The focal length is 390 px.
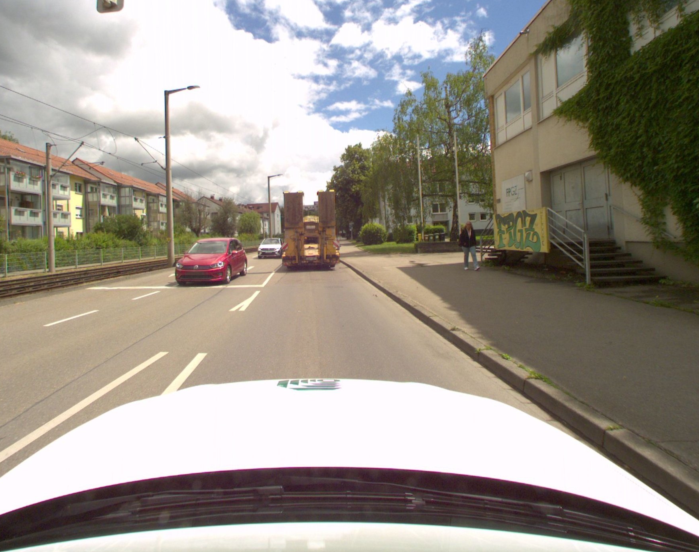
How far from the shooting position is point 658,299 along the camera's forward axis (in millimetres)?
7583

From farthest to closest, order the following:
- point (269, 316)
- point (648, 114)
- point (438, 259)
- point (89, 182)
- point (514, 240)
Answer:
point (89, 182) > point (438, 259) > point (514, 240) > point (648, 114) > point (269, 316)

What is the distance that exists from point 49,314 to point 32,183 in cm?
2984

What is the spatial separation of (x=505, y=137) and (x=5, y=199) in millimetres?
34158

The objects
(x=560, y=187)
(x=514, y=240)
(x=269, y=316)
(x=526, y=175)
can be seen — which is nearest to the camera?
(x=269, y=316)

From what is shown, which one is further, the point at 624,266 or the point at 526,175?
the point at 526,175

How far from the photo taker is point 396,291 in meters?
10.5

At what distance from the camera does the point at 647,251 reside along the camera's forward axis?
9.63 m

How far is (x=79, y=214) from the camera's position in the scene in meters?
37.8

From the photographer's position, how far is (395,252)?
28.0 metres

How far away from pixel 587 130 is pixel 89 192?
150 feet

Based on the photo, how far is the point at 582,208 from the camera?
12239 millimetres

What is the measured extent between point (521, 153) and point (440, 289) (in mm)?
8011

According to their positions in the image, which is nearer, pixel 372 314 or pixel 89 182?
pixel 372 314

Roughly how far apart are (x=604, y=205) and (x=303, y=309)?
8.76 metres

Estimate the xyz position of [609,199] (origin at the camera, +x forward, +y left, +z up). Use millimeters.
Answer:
(11028, -6776, 2053)

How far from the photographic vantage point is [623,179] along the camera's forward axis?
383 inches

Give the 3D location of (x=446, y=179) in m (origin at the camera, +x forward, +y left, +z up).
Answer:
(29.99, -7.16, 7.38)

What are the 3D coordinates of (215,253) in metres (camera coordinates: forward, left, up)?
(14.90, 5.43, 0.90)

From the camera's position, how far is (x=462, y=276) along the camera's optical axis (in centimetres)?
1258

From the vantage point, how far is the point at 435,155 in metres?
29.6

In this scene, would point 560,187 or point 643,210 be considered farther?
point 560,187

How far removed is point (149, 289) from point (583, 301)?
1140 cm
